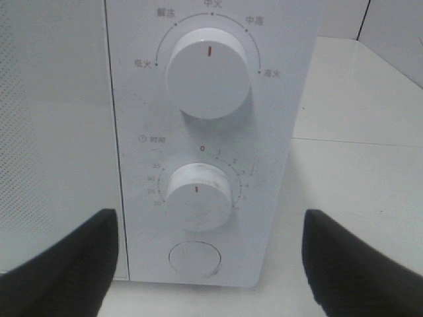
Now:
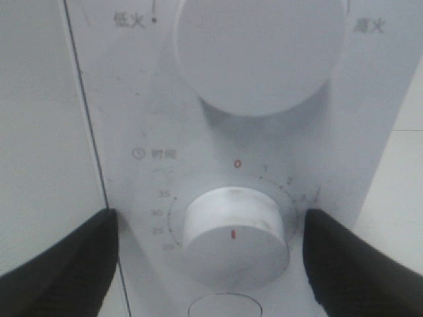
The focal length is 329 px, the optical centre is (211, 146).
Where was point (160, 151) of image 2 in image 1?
[155, 138]
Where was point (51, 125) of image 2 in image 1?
[91, 119]
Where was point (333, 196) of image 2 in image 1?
[262, 172]
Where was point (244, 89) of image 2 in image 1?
[201, 104]
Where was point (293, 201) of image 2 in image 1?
[237, 174]
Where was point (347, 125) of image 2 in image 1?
[266, 128]
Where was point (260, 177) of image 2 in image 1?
[216, 158]
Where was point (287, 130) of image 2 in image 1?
[231, 129]
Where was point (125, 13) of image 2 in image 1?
[140, 60]
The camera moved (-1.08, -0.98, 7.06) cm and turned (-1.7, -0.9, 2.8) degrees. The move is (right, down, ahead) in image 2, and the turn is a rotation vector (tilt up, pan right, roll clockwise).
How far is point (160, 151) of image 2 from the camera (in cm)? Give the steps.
Same point in image 1: (155, 138)
Lens distortion: small
Corrected for the turn = (155, 138) rotated by (1.7, 0.9, -2.8) degrees = (160, 131)
Parallax in y = 131 - 151 = -20 px
Pixels from centre = 131 - 146 = -15 px
Depth = (focal length × move down - pixels from centre × move ahead) / parallax = (329 × (-0.98) - (-15) × 7.06) / (-20) = (-322.42 - (-105.9)) / (-20) = -216.52 / (-20) = 10.8 cm
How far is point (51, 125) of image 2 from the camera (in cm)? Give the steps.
Same point in image 1: (91, 119)
Lens distortion: small
Corrected for the turn = (91, 119) rotated by (1.7, 0.9, -2.8) degrees = (95, 115)
Parallax in x = 95 - 51 = 44 px
Pixels from centre = 95 - 211 = -116 px
Depth = (focal length × move right - pixels from centre × move ahead) / parallax = (329 × (-1.08) - (-116) × 7.06) / 44 = (-355.32 - (-818.96)) / 44 = 463.64 / 44 = 10.5 cm
